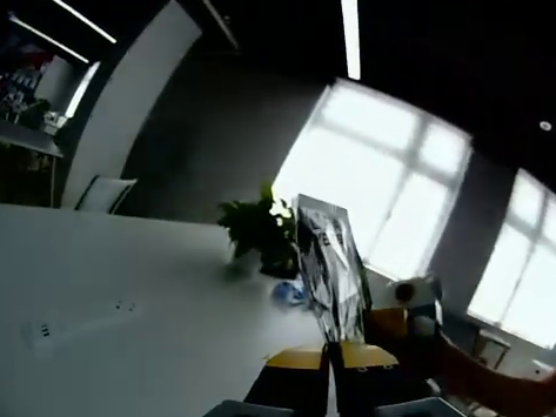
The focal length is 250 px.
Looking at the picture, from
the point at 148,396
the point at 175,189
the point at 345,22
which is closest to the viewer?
the point at 148,396

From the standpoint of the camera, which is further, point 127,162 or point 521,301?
point 127,162

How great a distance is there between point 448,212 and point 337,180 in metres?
1.184

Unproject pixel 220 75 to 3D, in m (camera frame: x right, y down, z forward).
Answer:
(-0.773, -1.651, 2.742)

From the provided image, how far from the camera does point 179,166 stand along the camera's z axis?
2648 mm

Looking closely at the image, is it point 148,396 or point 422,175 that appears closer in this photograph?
point 148,396

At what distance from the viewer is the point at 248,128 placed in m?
2.593

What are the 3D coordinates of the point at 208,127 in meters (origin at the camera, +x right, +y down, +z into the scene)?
(-0.808, -0.921, 2.661)

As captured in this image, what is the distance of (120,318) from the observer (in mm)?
393

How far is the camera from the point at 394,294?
27.7 cm

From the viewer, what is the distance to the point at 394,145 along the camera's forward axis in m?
2.322

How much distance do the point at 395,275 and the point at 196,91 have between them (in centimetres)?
308.2

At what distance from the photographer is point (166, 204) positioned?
2635mm

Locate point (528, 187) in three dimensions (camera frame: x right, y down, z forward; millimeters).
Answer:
(2806, -358, 1755)

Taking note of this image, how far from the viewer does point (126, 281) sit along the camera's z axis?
53.5 cm

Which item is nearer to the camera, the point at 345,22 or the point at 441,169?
the point at 345,22

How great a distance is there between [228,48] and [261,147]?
5.248ft

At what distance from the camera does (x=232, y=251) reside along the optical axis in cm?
126.3

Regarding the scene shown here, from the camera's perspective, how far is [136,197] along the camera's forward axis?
8.801 feet

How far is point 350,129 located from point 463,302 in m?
2.183

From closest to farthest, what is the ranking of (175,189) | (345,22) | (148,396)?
1. (148,396)
2. (345,22)
3. (175,189)

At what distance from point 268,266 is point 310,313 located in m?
0.320

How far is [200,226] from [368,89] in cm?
229.8
